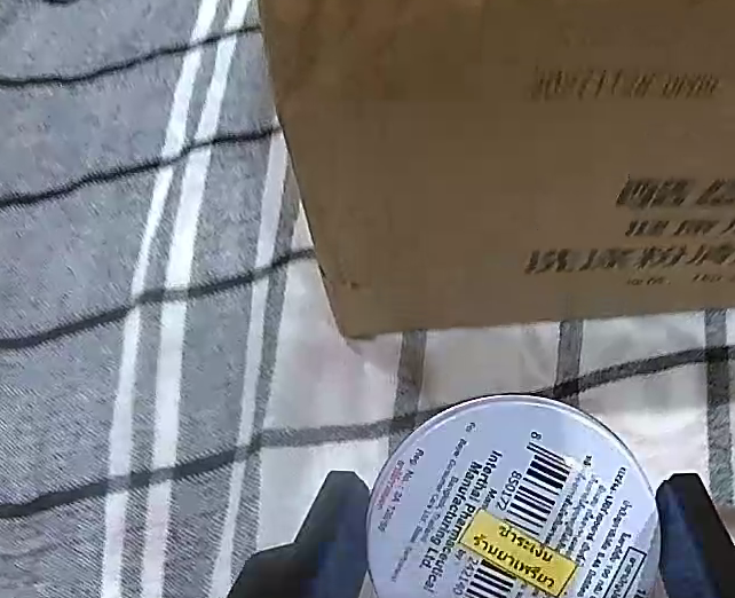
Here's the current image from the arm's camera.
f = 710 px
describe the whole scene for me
A gripper with dark fingers is around a round white-topped container with barcodes and a yellow sticker with Thai writing. Behind it is a brown box with dark printed characters. Everything is on a grey and white cloth with black and white stripes.
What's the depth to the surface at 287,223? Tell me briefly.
0.24m, roughly.
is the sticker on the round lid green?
No, it's yellow.
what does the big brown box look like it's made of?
It looks like cardboard.
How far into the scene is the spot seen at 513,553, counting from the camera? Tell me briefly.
Close to 0.11m.
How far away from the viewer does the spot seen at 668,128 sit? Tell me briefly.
The depth is 0.12m.
